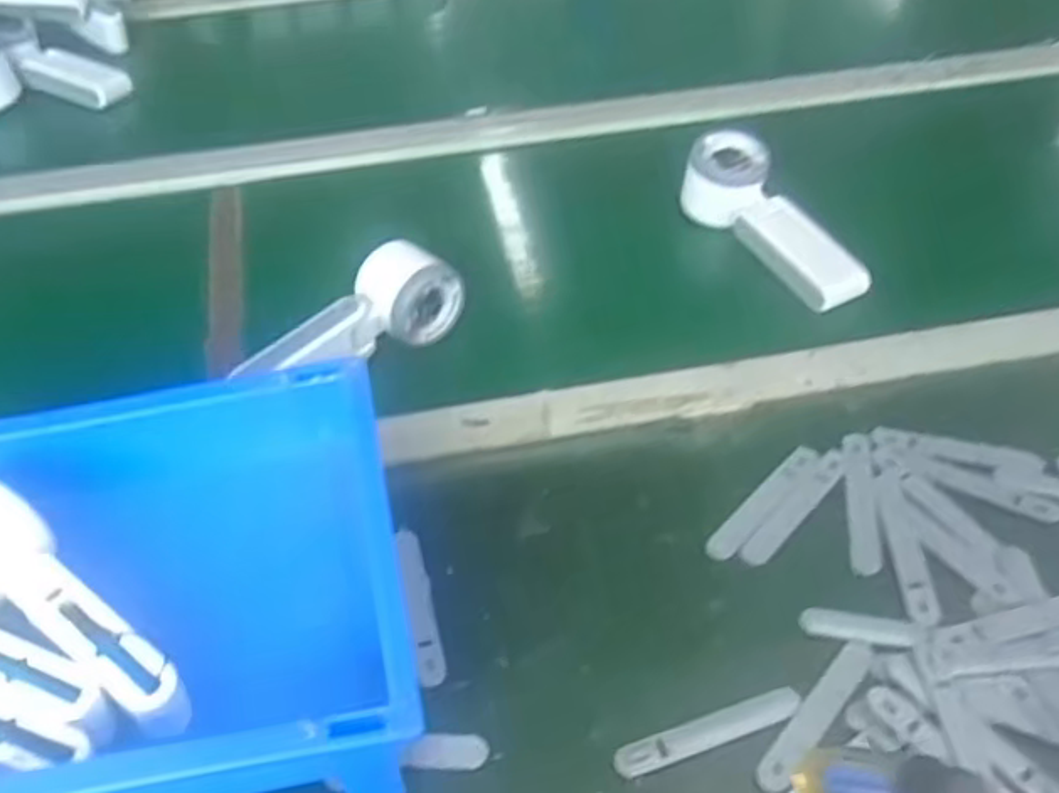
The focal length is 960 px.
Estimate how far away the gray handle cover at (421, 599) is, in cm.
49.9
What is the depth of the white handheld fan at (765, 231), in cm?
70.2
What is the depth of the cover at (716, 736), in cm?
45.1
